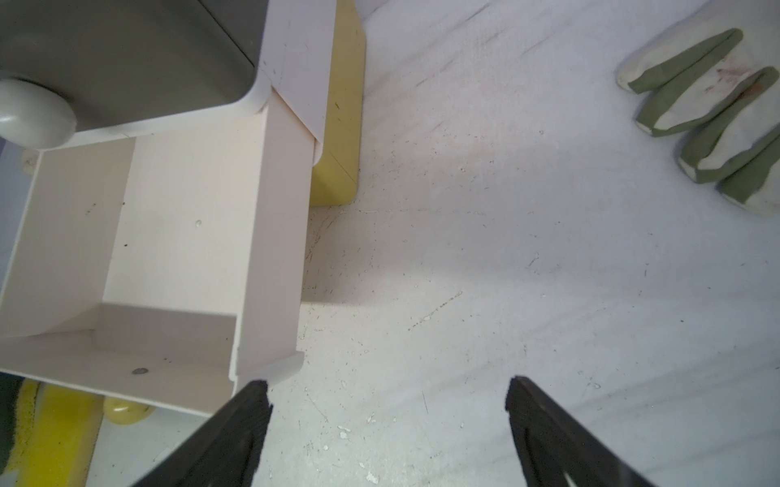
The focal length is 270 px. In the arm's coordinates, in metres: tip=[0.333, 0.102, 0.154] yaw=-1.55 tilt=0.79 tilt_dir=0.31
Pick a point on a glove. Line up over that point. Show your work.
Glove: at (700, 44)
Where the gripper would land: (433, 353)
Gap right in the picture ≈ 0.220 m
Gap up in the picture ≈ 0.221 m
Picture right, in the arm's axes = (cos(yaw), sin(yaw)) = (cos(-1.55), sin(-1.55)) = (0.021, -1.000)
Picture up, in the arm's axes = (-sin(yaw), cos(yaw)) = (1.000, 0.021)
Move = gap right × picture right + gap up × picture up = 0.220 × (0.021, -1.000) + 0.221 × (1.000, 0.021) = (0.226, -0.215) m
Target = tip + move = (0.333, 0.102) + (0.226, -0.215) = (0.559, -0.113) m
Length of the move = √(0.226² + (-0.215)²) = 0.312 m
Already lined up (within 0.02 m)? 0.312 ≥ 0.02, so no
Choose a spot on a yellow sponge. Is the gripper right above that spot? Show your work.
Yellow sponge: at (66, 472)
Where the gripper would land: (433, 353)
Gap right in the picture ≈ -0.366 m
Gap up in the picture ≈ -0.116 m
Picture right, in the arm's axes = (cos(yaw), sin(yaw)) = (cos(-1.55), sin(-1.55)) = (0.021, -1.000)
Picture up, in the arm's axes = (-sin(yaw), cos(yaw)) = (1.000, 0.021)
Move = gap right × picture right + gap up × picture up = -0.366 × (0.021, -1.000) + (-0.116) × (1.000, 0.021) = (-0.124, 0.364) m
Target = tip + move = (0.333, 0.102) + (-0.124, 0.364) = (0.209, 0.466) m
Length of the move = √((-0.124)² + 0.364²) = 0.385 m
Lined up (within 0.02 m)? 0.385 ≥ 0.02, so no
